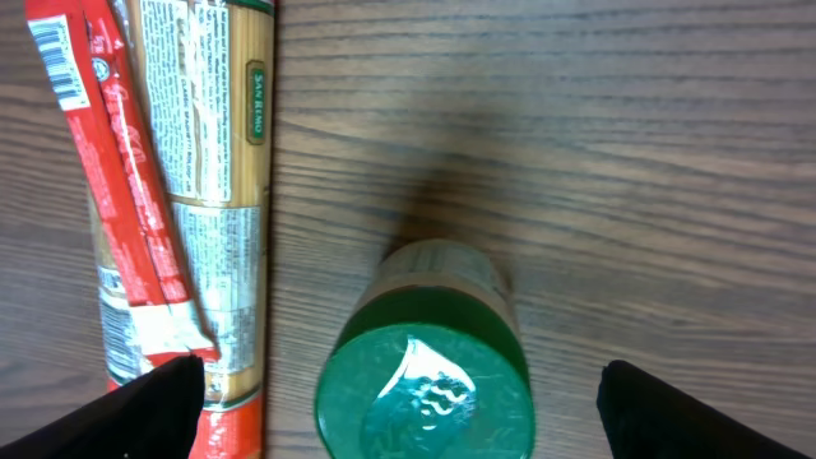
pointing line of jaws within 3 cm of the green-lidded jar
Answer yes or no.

Yes

